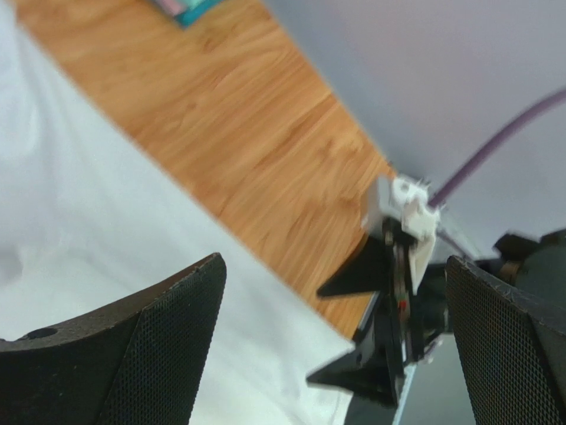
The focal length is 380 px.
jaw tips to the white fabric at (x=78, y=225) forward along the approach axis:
13.9 centimetres.
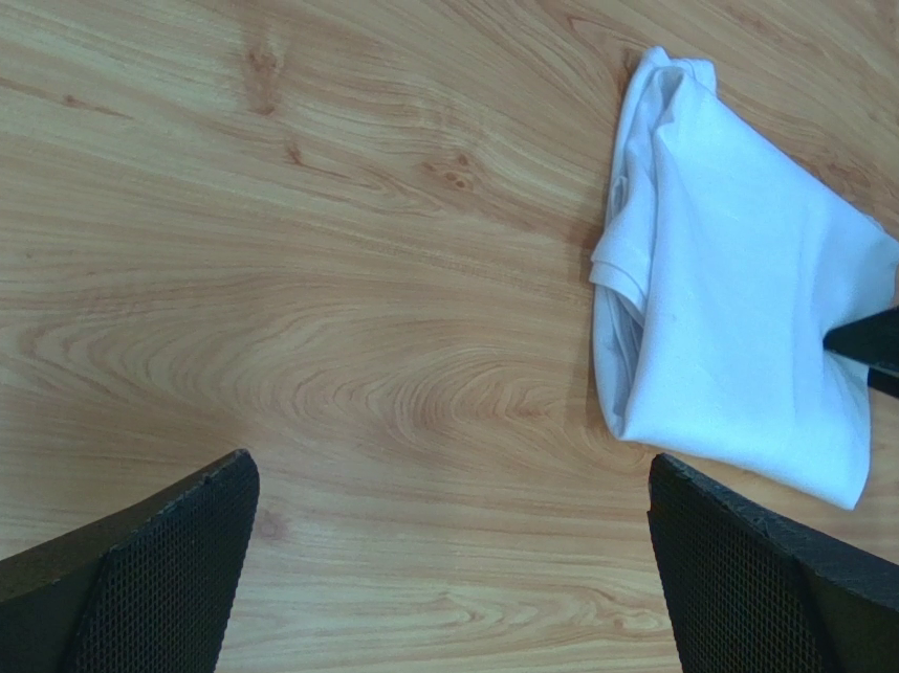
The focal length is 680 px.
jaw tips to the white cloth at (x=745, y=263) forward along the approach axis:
20.2 centimetres.
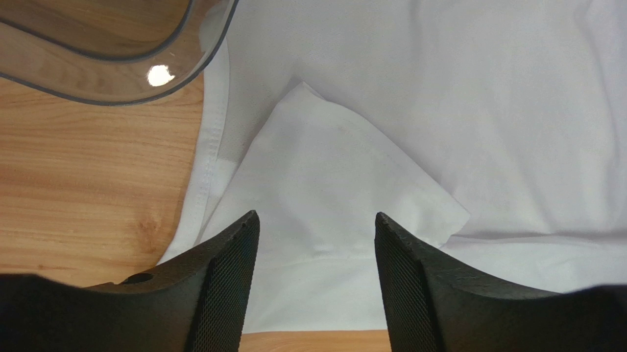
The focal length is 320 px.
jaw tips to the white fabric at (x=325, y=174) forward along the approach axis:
7.0 centimetres.
